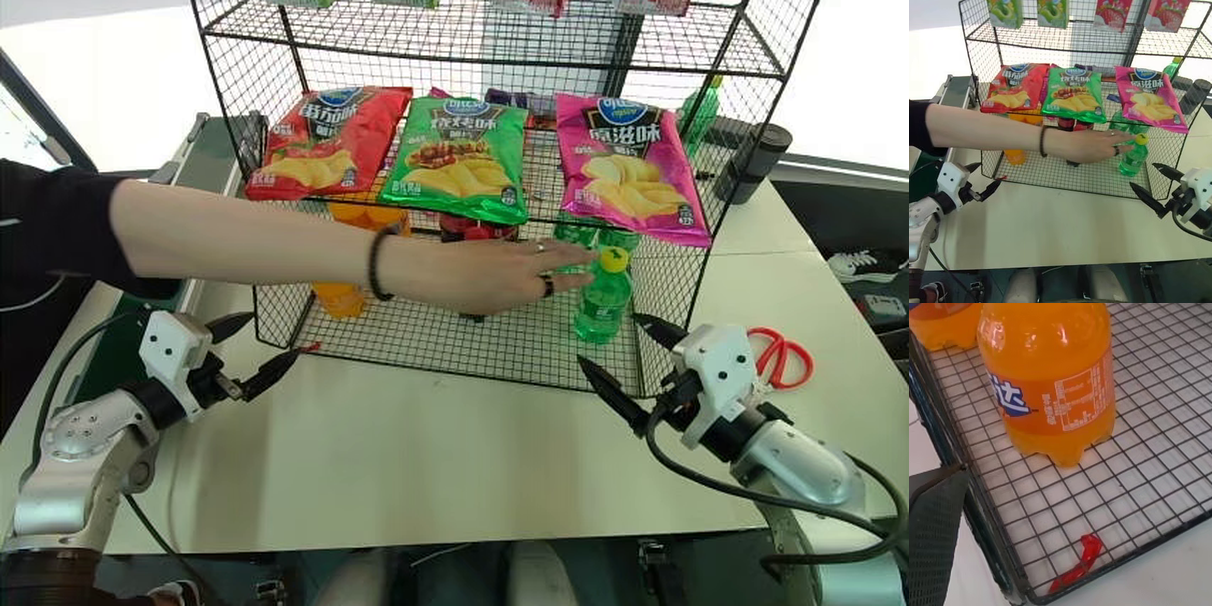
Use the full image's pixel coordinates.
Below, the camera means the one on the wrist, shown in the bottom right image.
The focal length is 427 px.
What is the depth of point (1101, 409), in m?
0.21
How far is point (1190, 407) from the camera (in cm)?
25.3
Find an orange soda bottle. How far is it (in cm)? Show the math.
Location: (1044, 339)
Endpoints: (977, 327), (1109, 313)
Size in pixels = sqrt((1109 - 977)**2 + (327 - 313)**2) = 133 px
Actual size ~ 5.9 cm
Depth = focal length * actual size / size in pixels = 427 * 5.9 / 133 = 18.9 cm
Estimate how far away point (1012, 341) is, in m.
0.18
